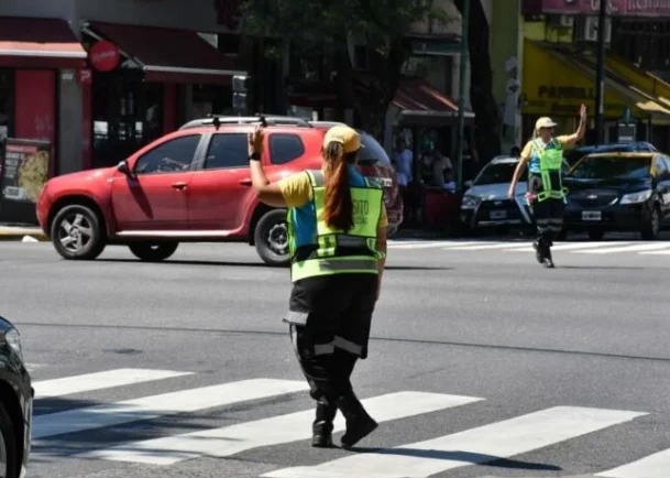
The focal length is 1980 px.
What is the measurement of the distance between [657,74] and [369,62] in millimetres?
20562

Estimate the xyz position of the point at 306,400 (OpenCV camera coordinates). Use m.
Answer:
(-0.18, 1.01, 12.39)

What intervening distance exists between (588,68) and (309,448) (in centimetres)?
4547

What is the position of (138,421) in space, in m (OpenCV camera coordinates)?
(-1.13, 1.04, 11.34)

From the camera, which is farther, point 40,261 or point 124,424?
point 40,261

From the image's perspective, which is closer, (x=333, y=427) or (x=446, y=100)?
(x=333, y=427)

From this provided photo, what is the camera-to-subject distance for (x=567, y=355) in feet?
49.0

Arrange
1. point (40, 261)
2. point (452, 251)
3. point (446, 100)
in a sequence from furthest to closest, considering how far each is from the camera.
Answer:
point (446, 100)
point (452, 251)
point (40, 261)

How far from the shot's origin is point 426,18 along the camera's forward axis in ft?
155

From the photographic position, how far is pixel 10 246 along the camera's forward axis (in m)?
29.1

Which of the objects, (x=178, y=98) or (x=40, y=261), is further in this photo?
(x=178, y=98)

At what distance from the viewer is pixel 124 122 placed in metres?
38.8

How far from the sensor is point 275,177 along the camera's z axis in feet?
76.4

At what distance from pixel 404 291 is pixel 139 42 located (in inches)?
715

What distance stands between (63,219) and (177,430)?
14.0 metres

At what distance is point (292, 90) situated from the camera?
43.4 m

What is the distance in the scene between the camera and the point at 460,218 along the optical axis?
121 ft

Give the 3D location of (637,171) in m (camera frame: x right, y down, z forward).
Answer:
(5.44, -1.22, 35.58)

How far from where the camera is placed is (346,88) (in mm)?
38960

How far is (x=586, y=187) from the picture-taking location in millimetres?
35170

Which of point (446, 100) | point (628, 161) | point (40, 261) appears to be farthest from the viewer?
point (446, 100)

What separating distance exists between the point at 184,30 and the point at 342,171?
29.7 meters

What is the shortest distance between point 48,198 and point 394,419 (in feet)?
46.2
